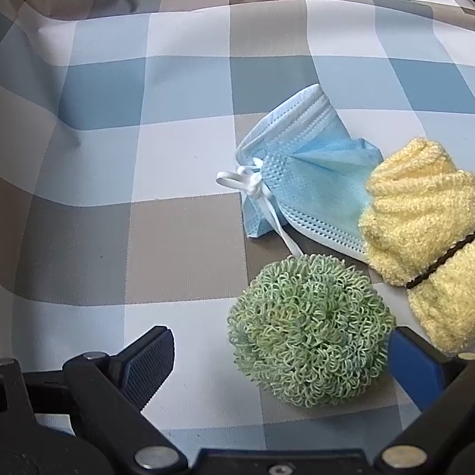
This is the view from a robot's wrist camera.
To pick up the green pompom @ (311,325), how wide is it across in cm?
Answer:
6 cm
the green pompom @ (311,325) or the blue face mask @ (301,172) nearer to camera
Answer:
The green pompom
